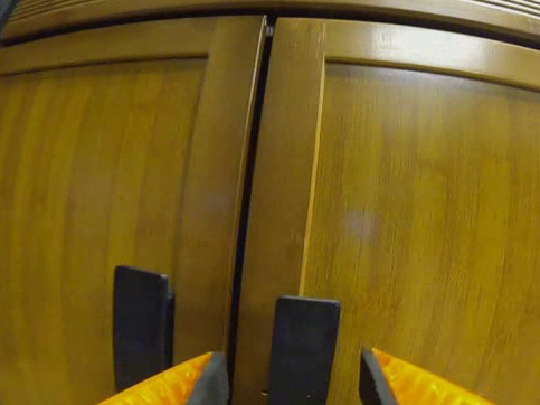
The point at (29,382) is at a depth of twenty-two centimetres.
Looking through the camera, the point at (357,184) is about nineteen centimetres away.
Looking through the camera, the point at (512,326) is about seventeen centimetres away.
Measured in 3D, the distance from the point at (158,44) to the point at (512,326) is thirty-one centimetres.
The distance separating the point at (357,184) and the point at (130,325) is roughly fifteen centimetres.
